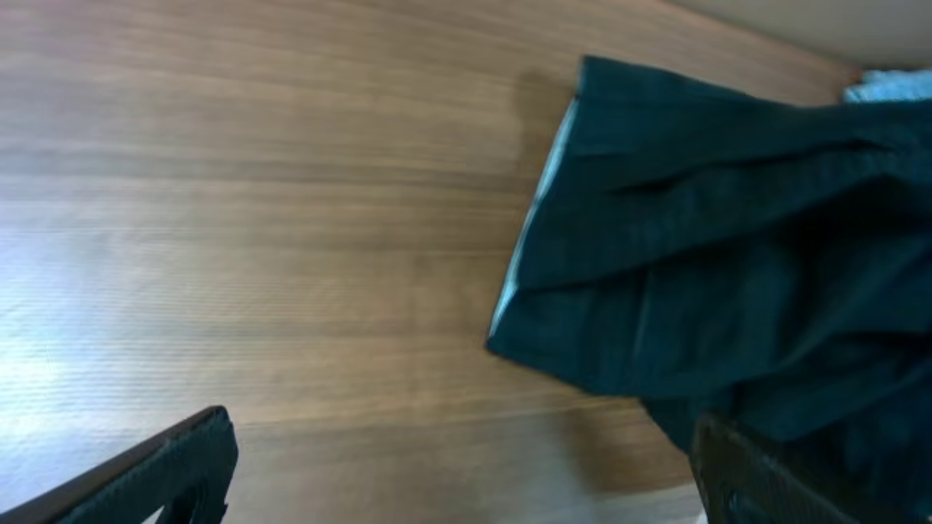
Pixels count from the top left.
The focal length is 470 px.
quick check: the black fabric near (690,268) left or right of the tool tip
Right.
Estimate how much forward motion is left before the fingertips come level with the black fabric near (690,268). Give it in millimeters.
207 millimeters.
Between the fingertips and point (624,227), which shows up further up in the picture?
Point (624,227).
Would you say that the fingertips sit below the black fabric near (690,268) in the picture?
Yes.
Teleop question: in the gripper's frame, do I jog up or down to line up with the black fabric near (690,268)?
Down.
